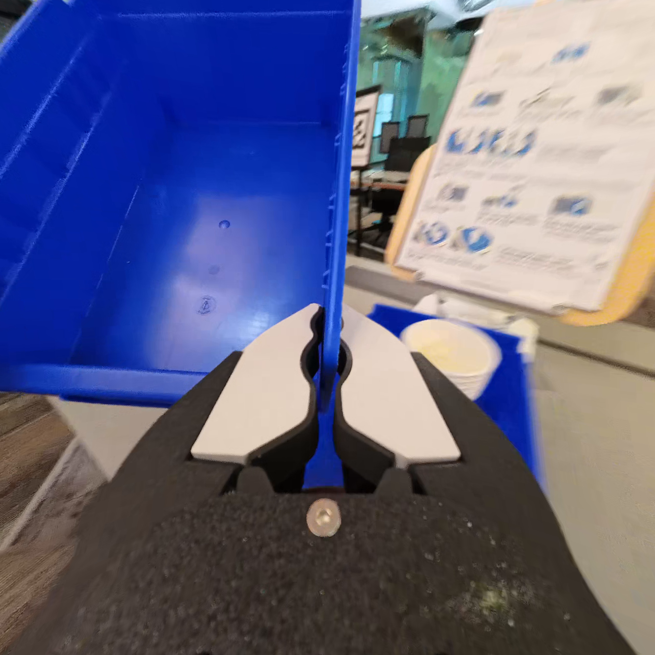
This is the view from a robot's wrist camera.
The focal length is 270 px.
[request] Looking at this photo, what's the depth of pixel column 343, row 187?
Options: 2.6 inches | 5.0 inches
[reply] 5.0 inches
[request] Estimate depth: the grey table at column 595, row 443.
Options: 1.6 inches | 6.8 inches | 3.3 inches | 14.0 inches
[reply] 14.0 inches
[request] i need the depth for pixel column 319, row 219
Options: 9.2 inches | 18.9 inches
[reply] 9.2 inches
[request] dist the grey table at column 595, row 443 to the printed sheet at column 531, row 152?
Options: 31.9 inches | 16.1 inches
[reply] 16.1 inches
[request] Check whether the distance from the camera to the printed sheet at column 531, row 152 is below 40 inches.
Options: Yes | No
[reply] Yes
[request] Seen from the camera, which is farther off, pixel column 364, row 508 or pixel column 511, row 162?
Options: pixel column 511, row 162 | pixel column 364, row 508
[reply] pixel column 511, row 162
